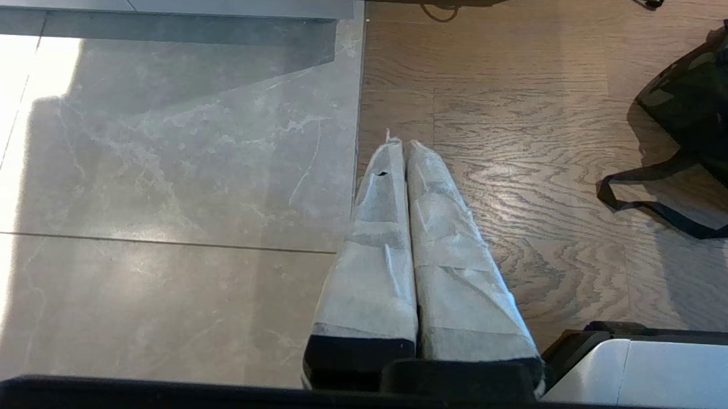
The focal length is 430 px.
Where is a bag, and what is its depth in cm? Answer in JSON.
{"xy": [714, 98], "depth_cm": 61.0}
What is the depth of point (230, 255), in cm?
68.5
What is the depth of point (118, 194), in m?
0.716
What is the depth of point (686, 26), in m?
0.788
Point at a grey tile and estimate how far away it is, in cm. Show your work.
Position in the image: (184, 139)
Edges: (23, 113), (356, 133)
Apparent size = √((356 − 23)² + (133 − 113)²) = 334 px
Actual size ≈ 59.3 cm
Distance from the camera = focal length × actual size ÷ apparent size = 430 × 59.3 ÷ 334 = 76.3 cm
